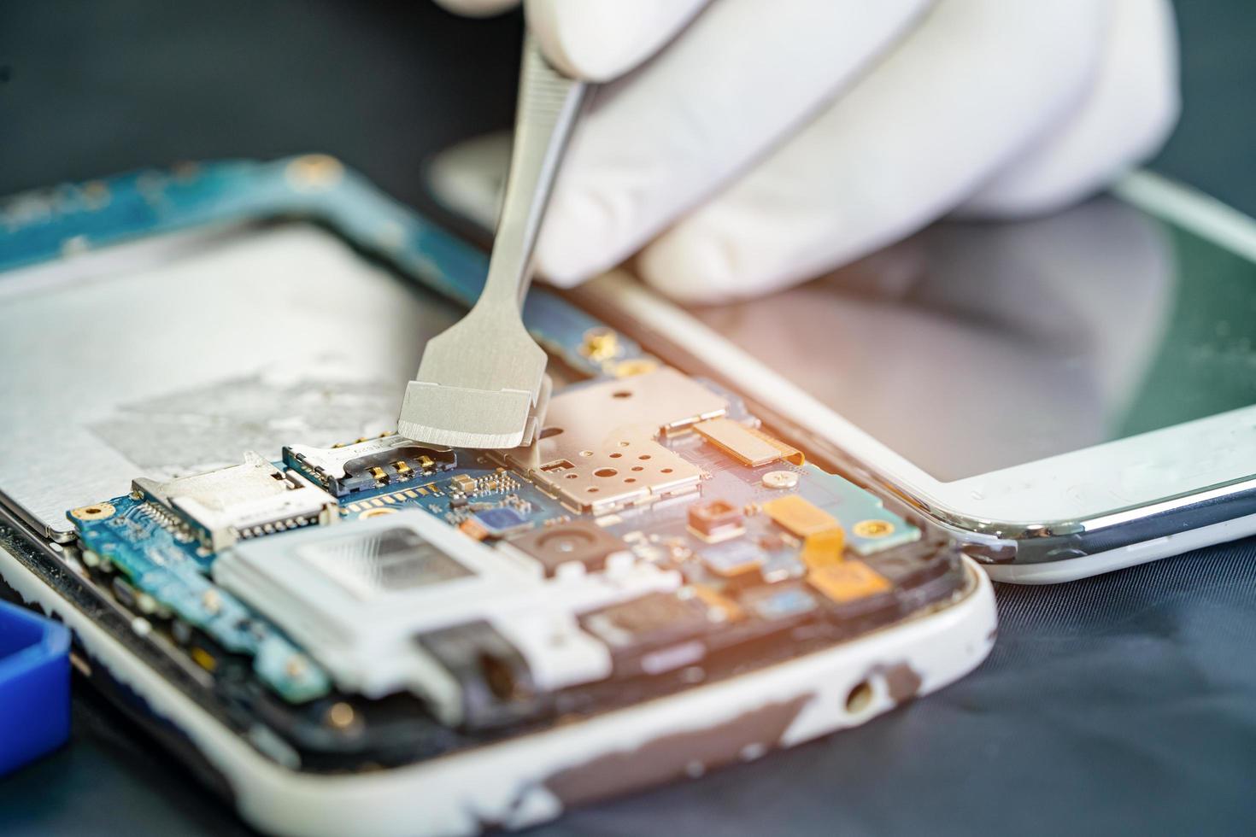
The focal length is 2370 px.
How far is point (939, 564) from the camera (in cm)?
22.0
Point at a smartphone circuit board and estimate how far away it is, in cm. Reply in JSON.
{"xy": [509, 570], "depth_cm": 21.1}
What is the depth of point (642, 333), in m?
0.284
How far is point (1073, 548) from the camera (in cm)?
23.5
